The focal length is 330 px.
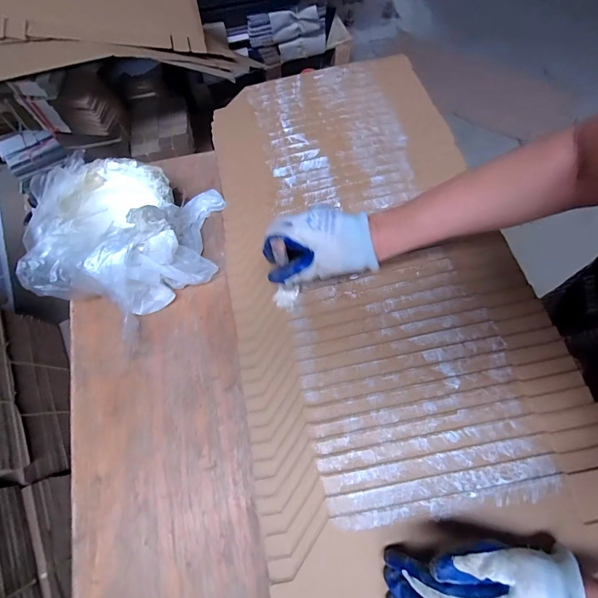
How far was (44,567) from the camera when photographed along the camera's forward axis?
734mm

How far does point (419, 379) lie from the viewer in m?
0.413

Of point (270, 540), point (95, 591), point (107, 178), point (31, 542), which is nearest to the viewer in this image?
point (270, 540)

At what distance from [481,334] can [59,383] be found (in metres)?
1.190

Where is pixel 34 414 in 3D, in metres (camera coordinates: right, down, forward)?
(-0.733, 0.320, 0.886)

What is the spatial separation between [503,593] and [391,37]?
2294 millimetres

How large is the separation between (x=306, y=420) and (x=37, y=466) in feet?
2.789

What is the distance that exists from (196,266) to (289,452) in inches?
11.78

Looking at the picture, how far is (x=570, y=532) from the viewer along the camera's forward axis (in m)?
0.350

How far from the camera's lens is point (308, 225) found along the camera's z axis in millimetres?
348

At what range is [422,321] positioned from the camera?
442mm

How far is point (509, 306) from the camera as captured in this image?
0.447m

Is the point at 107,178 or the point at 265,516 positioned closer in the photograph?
the point at 265,516

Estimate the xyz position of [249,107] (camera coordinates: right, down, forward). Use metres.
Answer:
(-0.096, -0.370, 0.634)

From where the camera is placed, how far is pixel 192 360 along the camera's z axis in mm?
499

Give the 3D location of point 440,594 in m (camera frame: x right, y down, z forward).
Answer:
(0.126, 0.265, 0.296)

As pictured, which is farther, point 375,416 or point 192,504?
point 192,504

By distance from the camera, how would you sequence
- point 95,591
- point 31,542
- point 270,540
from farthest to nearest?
point 31,542 > point 95,591 > point 270,540

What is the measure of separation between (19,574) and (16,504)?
0.139 meters

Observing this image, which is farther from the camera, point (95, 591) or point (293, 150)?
point (293, 150)

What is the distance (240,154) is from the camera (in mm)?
595

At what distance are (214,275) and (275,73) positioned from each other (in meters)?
1.410

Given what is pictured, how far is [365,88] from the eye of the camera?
0.642m
